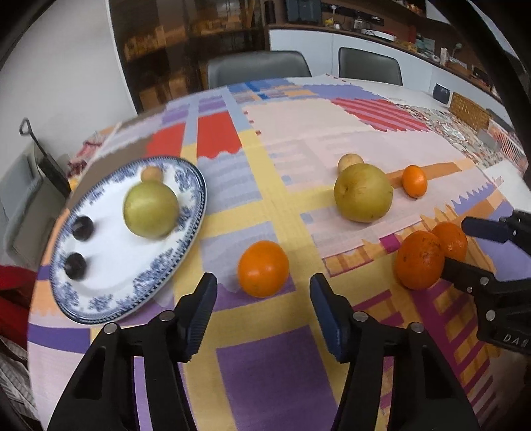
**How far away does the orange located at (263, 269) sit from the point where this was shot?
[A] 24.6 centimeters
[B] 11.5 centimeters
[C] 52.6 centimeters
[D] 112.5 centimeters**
B

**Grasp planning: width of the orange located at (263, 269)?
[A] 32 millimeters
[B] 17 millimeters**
A

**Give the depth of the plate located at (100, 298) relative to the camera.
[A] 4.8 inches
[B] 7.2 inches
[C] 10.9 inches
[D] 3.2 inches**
A

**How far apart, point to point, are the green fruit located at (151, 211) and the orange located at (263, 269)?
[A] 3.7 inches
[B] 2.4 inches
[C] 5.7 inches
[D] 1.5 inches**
A

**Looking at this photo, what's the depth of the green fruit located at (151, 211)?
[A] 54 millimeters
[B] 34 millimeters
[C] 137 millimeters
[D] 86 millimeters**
C

